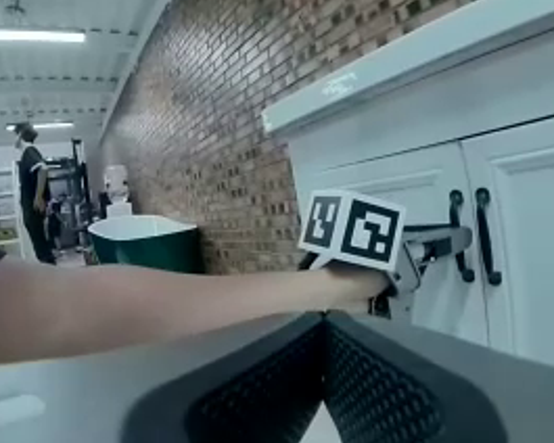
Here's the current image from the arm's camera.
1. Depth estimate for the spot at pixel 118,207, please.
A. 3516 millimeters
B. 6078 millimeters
A
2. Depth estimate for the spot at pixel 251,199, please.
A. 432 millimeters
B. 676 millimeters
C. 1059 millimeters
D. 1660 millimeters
D
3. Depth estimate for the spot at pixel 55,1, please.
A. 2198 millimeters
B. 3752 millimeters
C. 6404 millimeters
A
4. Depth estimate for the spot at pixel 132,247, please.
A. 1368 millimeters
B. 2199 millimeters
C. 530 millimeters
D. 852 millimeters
B
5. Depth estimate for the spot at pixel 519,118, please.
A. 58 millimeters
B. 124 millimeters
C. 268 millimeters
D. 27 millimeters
C
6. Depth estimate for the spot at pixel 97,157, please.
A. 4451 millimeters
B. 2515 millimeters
A
